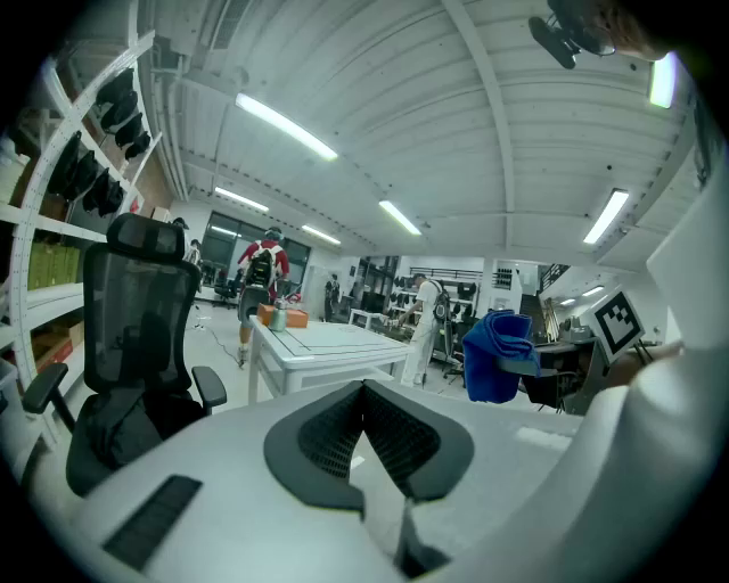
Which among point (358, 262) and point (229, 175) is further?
point (358, 262)

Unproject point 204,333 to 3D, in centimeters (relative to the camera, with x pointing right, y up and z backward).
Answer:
(-248.4, -61.6, -209.7)

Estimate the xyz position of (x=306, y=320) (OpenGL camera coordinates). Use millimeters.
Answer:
(-320, -152, -945)

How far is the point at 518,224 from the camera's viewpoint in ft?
7.68

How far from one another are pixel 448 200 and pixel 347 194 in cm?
187.8

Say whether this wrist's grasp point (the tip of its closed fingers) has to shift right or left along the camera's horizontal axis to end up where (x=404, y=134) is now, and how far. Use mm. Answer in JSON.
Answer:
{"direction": "right", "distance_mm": 476}

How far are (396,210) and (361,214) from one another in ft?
4.72

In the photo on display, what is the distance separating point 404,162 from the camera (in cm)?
201.2

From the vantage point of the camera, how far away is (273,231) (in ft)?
6.47

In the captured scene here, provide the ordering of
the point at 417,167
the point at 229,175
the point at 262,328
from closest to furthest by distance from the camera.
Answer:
the point at 262,328 → the point at 417,167 → the point at 229,175

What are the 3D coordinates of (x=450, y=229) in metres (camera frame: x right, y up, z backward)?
(1.904, 1.412, -3.412)

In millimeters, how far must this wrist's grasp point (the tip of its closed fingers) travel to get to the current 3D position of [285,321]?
735

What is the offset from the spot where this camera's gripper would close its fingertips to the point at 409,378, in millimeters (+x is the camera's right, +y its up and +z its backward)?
(631, -1128, -2102)

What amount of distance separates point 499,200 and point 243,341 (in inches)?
159.38

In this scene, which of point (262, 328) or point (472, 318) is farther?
point (472, 318)

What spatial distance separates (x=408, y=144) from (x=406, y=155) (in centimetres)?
19.7

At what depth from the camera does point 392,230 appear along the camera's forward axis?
4248 mm

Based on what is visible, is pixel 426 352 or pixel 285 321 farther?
pixel 426 352

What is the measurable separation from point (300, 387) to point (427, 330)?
2053 millimetres

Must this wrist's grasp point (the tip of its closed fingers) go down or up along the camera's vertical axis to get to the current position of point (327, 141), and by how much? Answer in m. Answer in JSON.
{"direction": "up", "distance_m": 2.105}

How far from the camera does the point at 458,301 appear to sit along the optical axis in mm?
3450

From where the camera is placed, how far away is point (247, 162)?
2332 mm

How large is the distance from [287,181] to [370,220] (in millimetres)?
2066

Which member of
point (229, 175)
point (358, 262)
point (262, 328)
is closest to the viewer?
point (262, 328)

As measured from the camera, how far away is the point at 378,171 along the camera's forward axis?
2312mm

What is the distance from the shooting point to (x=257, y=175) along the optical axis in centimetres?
276.6

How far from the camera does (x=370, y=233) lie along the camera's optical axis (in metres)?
4.82
